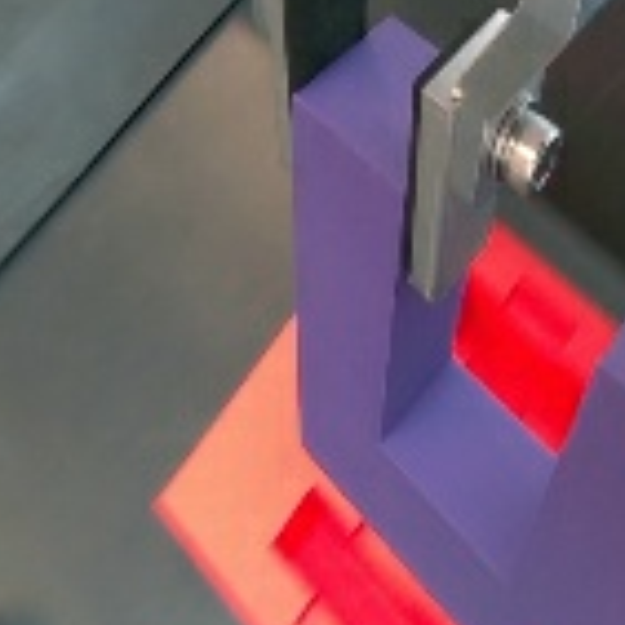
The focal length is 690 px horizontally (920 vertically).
In this photo, of point (334,303) and point (250,59), the more distant one is point (250,59).
The 3D distance between point (250,59) and point (551,206) comes to 255 mm.
Of point (560,622) and point (37,489), the one sitting further away is point (37,489).
The depth of point (6,299) is 521 mm.
The depth of point (551,206) is 483 mm.
Point (560,622) and point (582,121) sit about 348 mm from each other.
